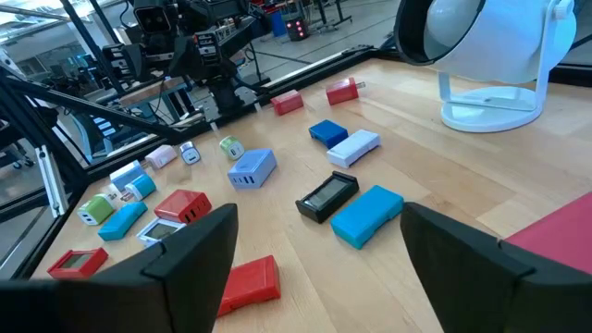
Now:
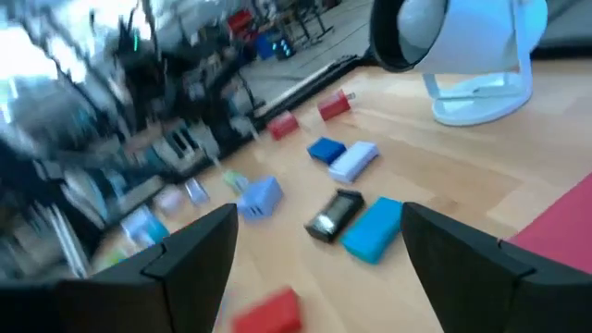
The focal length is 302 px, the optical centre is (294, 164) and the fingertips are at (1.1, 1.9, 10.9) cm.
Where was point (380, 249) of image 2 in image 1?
[368, 236]
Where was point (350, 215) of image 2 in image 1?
[344, 199]
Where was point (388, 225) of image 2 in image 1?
[379, 213]
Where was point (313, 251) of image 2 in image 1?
[299, 226]
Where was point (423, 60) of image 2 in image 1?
[444, 58]
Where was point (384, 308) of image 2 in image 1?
[362, 290]
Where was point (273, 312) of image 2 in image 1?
[251, 277]
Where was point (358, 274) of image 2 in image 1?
[342, 255]
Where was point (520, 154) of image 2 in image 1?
[519, 167]
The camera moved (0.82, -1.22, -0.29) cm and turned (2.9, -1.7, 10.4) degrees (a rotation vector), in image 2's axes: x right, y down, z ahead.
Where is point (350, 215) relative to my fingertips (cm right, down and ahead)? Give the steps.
In image 1: (344, 199)
Lens distortion: small, but the shift is too small to rely on once the turn is undone
Depth by eye ≈ 31.1 cm
Right of the camera = (x - centre x) · depth / focal length = (350 - 294) · 31.1 / 302 = 5.8 cm
Down from the camera = (y - centre y) · depth / focal length = (215 - 164) · 31.1 / 302 = 5.3 cm
From the fingertips = (right, down, depth) - fingertips = (5.8, 5.3, 31.1) - (1.1, 1.9, 10.9) = (4.7, 3.4, 20.2) cm
Between the fingers? no
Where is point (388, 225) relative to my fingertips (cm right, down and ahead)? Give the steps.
In image 1: (379, 213)
Lens distortion: small
Without the rotation = (379, 213) rotated by (-2.9, 1.7, -10.4) degrees = (398, 212)
Disparity in y = 212 - 225 = -13 px
Pixels from centre = 212 - 164 = 48 px
Depth = (focal length · move down - pixels from centre · move ahead) / disparity = (302 · (-1.22) - 48 · (-0.29)) / (-13) = (-368.44 - (-13.92)) / (-13) = -354.52 / (-13) = 27.3 cm
Right of the camera = (x - centre x) · depth / focal length = (388 - 294) · 27.3 / 302 = 8.5 cm
Down from the camera = (y - centre y) · depth / focal length = (225 - 164) · 27.3 / 302 = 5.5 cm
From the fingertips = (right, down, depth) - fingertips = (8.5, 5.5, 27.3) - (1.1, 1.9, 10.9) = (7.4, 3.6, 16.4) cm
Between the fingers? no
